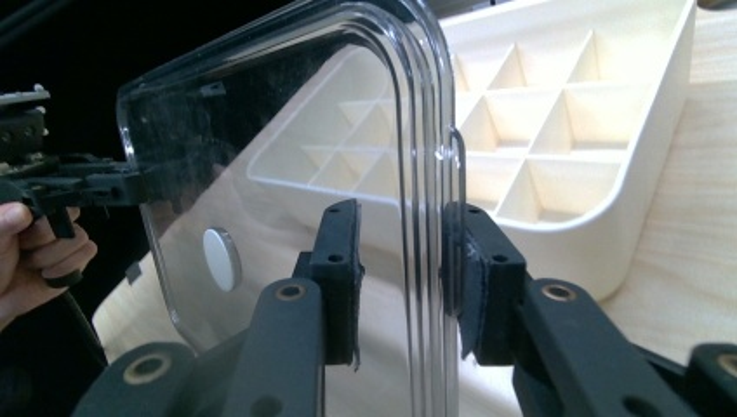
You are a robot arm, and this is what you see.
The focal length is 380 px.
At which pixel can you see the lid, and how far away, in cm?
(277, 150), 18.4 centimeters
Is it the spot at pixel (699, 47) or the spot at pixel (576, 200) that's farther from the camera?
The spot at pixel (699, 47).
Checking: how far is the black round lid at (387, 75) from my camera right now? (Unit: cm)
I don't see any black round lid in this image.
